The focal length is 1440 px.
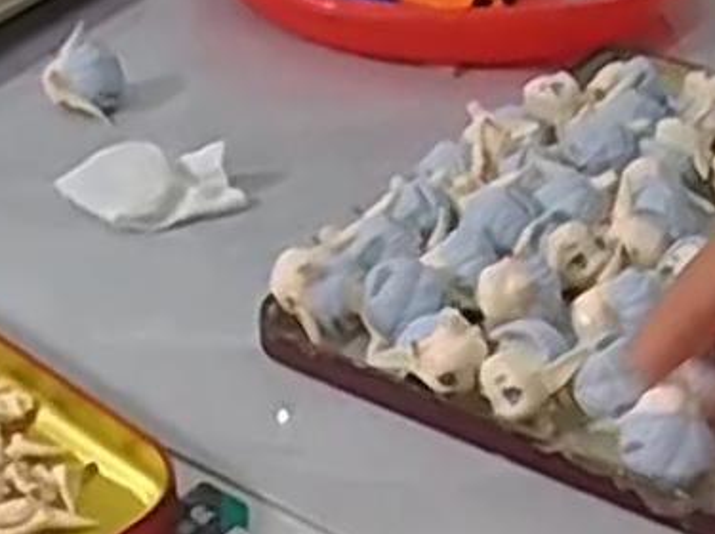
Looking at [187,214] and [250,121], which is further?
[250,121]

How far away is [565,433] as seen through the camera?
14.81 inches

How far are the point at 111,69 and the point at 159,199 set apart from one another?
3.45 inches

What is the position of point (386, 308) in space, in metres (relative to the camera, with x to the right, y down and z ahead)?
(0.008, 0.011, 0.399)

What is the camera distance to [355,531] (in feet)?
1.168

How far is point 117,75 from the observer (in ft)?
1.778

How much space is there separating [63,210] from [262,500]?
0.504ft

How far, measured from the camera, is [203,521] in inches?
14.27

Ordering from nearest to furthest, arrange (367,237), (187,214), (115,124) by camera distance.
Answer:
(367,237), (187,214), (115,124)

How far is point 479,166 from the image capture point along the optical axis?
47.2 cm

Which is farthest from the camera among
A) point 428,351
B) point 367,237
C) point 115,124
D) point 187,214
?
point 115,124

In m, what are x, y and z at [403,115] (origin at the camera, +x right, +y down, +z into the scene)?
(0.017, -0.057, 0.545)

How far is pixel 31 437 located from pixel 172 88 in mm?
202

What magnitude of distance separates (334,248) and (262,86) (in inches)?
6.03

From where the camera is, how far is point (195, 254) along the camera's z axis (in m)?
0.461

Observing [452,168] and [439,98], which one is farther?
[439,98]

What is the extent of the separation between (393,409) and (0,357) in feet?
0.357

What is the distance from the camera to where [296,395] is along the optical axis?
39.9 centimetres

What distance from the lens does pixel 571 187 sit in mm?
450

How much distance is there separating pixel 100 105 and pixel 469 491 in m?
0.241

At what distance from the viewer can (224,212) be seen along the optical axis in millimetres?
482

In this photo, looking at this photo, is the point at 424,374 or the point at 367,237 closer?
the point at 424,374

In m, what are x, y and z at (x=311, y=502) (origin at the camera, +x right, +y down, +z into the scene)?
(-0.012, 0.059, 0.365)
